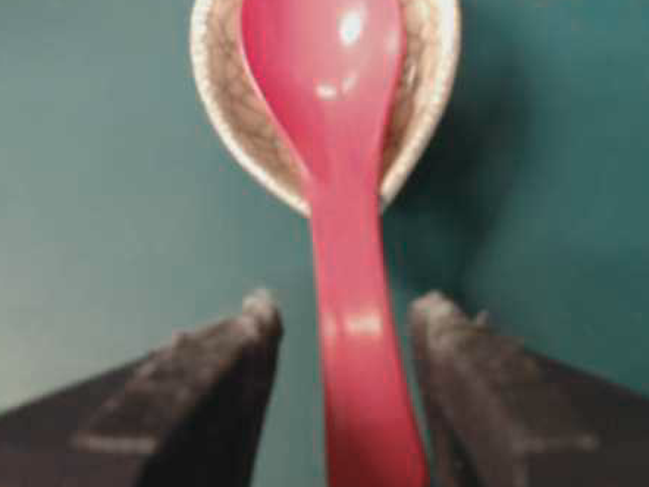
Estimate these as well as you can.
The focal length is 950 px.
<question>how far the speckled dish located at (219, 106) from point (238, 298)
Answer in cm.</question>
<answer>4.6 centimeters</answer>
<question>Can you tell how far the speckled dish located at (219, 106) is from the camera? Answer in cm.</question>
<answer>23.1 centimeters</answer>
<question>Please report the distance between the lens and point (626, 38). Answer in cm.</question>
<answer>24.0 centimeters</answer>
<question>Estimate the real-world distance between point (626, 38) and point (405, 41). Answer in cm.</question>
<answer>5.8 centimeters</answer>
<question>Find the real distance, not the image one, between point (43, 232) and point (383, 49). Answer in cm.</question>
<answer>10.2 centimeters</answer>
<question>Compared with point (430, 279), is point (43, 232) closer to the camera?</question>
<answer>no</answer>
